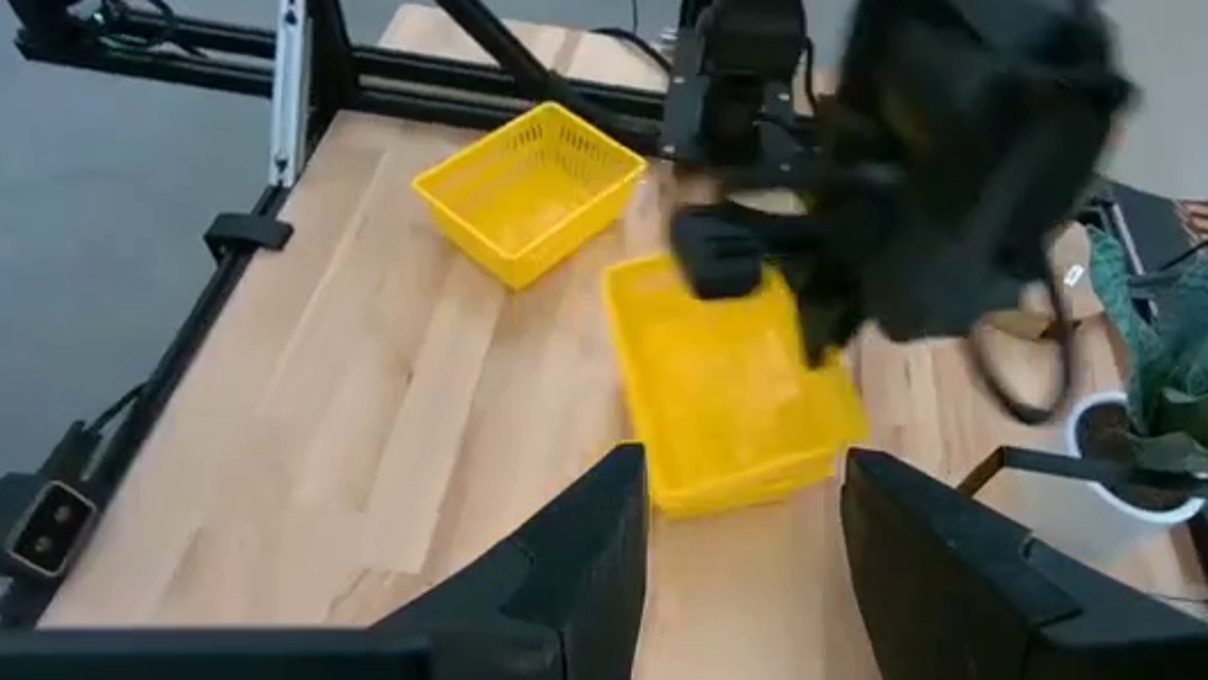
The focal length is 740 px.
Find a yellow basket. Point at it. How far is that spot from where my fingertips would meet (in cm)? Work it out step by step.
Where the fingertips would meet: at (755, 470), depth ≈ 10.9 cm
Yellow basket: at (529, 191), depth ≈ 64.9 cm
Ahead = object depth - fingertip depth = 64.9 - 10.9 = 54.0 cm
Right of the fingertips ≈ -14.5 cm
Down from the fingertips ≈ -15.1 cm
Total distance = √(ahead² + right² + down²) = √(54.0² + (-14.5)² + (-15.1)²) = 57.9 cm
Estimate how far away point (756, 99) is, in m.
0.657
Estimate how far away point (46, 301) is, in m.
1.445
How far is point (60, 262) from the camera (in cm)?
150.4
